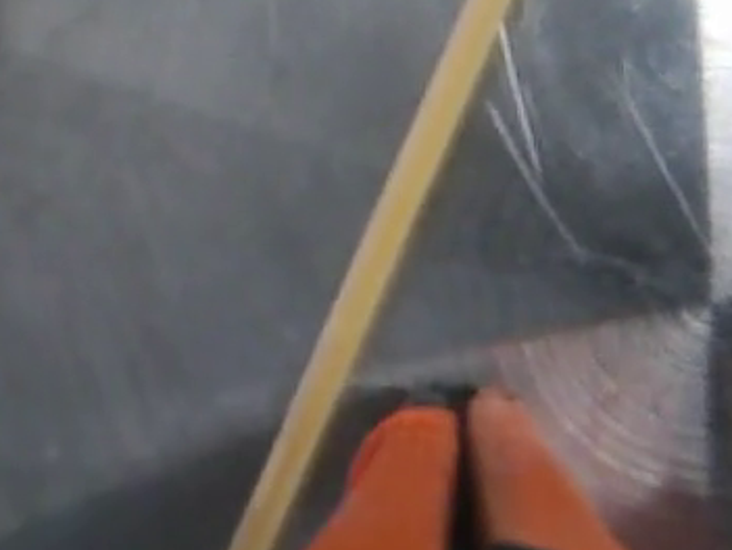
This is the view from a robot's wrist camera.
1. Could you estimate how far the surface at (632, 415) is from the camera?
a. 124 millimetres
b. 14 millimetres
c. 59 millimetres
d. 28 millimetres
a
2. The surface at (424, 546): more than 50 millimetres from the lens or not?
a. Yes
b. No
a
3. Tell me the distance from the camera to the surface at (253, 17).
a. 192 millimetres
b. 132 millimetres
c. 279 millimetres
b
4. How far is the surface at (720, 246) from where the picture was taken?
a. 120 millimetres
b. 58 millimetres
a
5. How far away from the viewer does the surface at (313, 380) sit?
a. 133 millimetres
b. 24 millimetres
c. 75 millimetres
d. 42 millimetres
a
